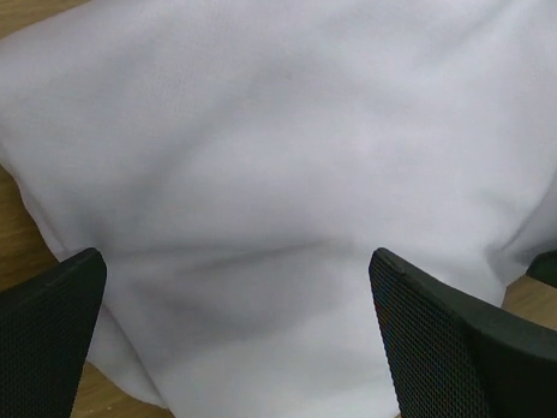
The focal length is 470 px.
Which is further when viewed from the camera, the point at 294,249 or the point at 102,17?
the point at 294,249

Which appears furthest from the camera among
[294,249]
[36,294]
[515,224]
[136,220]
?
[515,224]

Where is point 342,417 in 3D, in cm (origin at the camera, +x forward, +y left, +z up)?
(18.1, -2.4, -7.9)

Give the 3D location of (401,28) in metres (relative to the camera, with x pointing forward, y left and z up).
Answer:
(0.158, -0.041, 0.061)

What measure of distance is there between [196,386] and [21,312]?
0.242 ft

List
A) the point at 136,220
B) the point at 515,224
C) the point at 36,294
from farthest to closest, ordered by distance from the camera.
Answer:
the point at 515,224 > the point at 136,220 > the point at 36,294

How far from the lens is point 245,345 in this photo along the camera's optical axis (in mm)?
158

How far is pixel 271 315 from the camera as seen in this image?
16.1 centimetres

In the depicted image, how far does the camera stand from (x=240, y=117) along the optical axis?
0.456 ft

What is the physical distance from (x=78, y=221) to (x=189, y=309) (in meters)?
0.044

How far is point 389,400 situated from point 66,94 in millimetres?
163

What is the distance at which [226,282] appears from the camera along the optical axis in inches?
6.02

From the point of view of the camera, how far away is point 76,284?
0.410 feet

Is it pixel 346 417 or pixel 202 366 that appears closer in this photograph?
pixel 202 366

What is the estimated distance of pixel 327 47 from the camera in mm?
146

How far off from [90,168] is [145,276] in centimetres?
3.9

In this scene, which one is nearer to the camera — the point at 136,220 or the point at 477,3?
the point at 136,220

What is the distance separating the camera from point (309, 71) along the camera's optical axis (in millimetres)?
146

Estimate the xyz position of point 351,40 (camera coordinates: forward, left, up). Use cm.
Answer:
(15.0, -2.3, 5.4)

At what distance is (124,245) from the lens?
5.42 inches

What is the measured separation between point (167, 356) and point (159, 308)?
16 millimetres

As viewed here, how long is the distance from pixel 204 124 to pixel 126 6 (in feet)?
0.122

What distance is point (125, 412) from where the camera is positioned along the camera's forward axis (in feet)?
0.571
